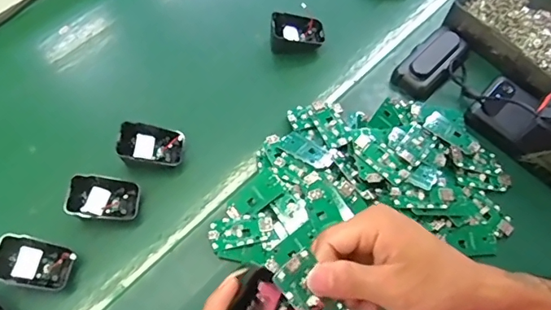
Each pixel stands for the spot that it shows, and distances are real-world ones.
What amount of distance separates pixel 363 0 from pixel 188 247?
1.378 ft

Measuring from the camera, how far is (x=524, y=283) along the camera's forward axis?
12.99 inches

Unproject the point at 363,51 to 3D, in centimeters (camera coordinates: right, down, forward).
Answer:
(11.5, -13.5, 62.0)

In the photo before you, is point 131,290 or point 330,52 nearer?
point 131,290

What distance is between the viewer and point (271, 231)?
1.569 feet

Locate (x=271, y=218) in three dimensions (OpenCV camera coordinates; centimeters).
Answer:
(-0.4, 6.5, 48.3)

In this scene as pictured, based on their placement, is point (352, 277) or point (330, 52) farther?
point (330, 52)

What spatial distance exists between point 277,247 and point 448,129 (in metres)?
0.240

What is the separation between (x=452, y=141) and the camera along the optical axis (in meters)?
0.532

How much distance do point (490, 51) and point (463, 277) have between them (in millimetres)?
385

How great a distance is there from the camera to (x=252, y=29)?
63.7cm

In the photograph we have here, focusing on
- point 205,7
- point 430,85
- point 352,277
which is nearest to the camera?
point 352,277

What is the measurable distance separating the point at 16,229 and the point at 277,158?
298 mm

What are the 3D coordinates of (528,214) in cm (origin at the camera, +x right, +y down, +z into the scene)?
(27.9, 6.5, 52.6)

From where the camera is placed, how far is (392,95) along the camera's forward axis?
1.934 feet

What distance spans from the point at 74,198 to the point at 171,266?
0.120 metres

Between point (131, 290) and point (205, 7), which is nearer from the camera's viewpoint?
point (131, 290)

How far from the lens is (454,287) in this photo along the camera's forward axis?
30.4cm

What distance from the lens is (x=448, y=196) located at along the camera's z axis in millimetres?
501

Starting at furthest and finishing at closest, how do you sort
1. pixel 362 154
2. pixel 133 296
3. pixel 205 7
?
pixel 205 7 → pixel 362 154 → pixel 133 296

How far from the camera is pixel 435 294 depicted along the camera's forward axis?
30.2cm

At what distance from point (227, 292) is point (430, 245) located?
0.447ft

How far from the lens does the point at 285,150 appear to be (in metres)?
0.521
